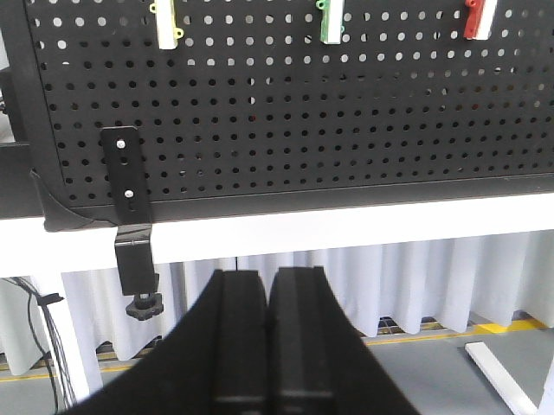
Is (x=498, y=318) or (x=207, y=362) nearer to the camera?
(x=207, y=362)

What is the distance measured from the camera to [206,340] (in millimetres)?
82

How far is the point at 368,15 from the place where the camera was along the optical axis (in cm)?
35.0

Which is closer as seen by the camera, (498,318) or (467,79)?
(467,79)

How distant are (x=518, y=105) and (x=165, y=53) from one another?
12.65 inches

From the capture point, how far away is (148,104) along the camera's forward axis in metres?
0.352

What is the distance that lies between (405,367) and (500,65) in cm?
117.6

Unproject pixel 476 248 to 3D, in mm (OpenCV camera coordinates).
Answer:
(643, 181, 1318)

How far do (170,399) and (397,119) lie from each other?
14.25 inches

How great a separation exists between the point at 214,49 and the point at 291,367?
0.305 metres

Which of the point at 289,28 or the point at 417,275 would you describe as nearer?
the point at 289,28

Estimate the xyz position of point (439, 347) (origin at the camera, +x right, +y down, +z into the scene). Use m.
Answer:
(0.562, 0.515, 1.403)

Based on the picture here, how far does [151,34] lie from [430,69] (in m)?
0.236

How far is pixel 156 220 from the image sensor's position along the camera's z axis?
39.5 cm

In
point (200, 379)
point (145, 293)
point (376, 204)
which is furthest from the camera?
point (376, 204)

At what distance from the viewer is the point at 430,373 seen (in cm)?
130.8

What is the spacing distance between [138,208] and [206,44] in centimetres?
15.5

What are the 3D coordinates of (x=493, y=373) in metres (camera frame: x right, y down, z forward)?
(0.673, 0.548, 1.274)

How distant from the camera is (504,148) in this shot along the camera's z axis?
417 mm

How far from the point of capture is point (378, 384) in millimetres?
70

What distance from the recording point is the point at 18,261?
36.8 centimetres

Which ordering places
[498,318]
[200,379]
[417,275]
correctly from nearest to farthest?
[200,379], [417,275], [498,318]

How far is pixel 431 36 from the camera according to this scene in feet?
1.187
